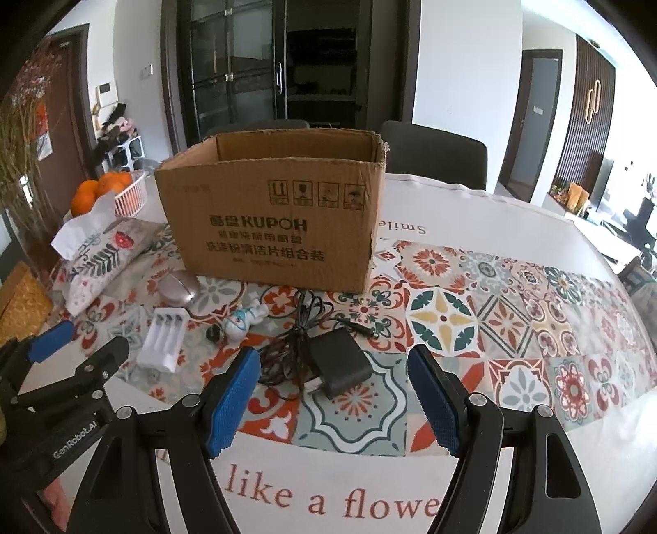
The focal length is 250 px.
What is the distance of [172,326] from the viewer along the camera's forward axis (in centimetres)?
24.0

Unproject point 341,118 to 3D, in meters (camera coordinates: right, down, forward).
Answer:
(0.120, -2.068, 2.696)

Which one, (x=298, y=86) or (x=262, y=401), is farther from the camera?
(x=298, y=86)

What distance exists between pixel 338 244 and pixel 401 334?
0.112 metres

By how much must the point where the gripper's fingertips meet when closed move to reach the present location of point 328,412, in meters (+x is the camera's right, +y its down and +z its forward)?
(-0.004, 0.072, 0.064)

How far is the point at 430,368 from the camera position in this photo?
91 mm

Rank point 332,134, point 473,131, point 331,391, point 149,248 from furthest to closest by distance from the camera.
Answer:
point 473,131
point 149,248
point 332,134
point 331,391

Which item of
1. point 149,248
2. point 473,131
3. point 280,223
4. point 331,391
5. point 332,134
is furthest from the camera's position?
point 473,131

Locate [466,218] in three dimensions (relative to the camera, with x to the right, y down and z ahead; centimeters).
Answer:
(26.5, -12.7, 43.9)

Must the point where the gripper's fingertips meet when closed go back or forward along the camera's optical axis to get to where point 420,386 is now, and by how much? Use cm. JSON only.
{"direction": "back", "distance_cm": 3.4}

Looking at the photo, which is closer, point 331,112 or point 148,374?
point 148,374

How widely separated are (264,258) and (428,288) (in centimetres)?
19.8

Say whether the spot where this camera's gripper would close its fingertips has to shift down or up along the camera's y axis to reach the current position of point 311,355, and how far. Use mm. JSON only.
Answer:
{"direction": "down", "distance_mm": 23}

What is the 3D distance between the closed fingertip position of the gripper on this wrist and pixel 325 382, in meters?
0.073

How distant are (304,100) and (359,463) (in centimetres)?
346.4

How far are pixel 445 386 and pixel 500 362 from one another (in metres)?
0.206

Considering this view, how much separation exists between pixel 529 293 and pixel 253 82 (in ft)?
5.491

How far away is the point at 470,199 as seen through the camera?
50.8 cm

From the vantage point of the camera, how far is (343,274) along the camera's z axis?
0.870 ft

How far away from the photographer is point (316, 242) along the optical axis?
23.9 cm

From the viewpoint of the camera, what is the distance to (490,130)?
103.7 centimetres

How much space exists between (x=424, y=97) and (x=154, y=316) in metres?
1.447

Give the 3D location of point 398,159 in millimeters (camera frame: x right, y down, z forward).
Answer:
(206, -384, 707)

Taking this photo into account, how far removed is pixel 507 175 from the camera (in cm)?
277.9

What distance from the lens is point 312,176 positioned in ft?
0.625

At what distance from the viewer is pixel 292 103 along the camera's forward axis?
8.653ft

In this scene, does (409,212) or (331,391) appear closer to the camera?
(331,391)
